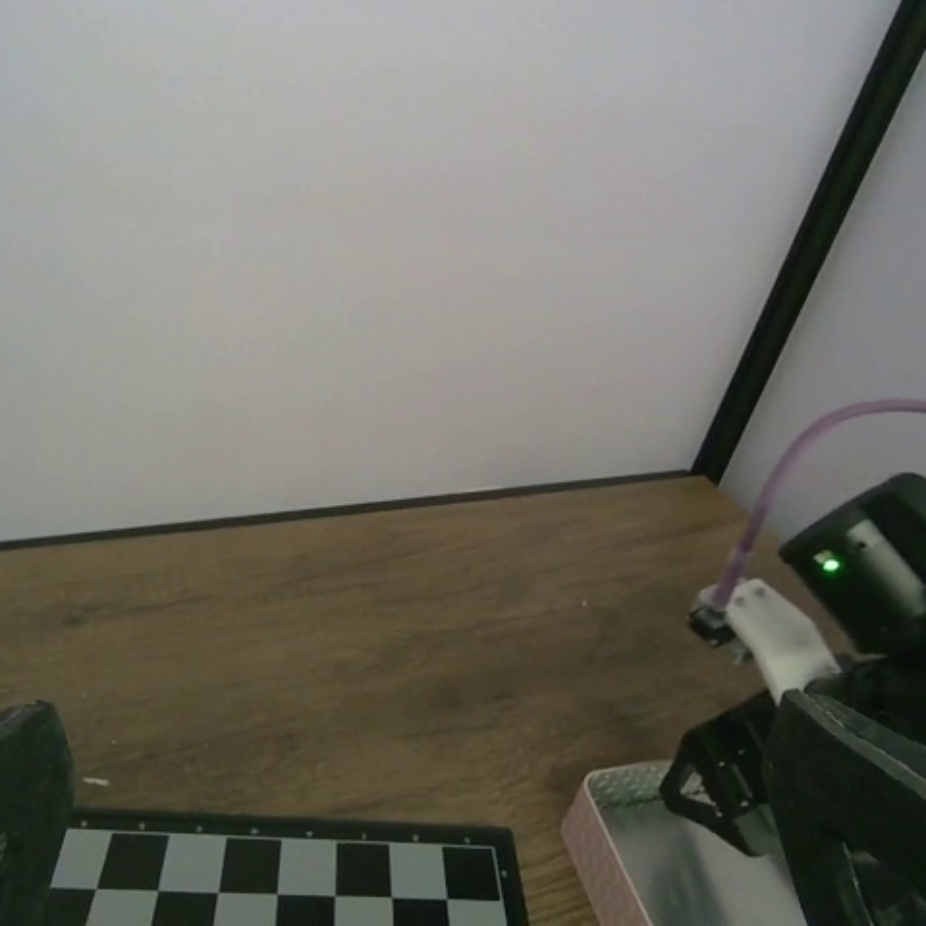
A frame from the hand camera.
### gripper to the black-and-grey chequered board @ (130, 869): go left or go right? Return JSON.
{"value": "left"}

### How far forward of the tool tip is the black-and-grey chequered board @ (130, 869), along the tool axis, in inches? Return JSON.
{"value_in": 8.1}

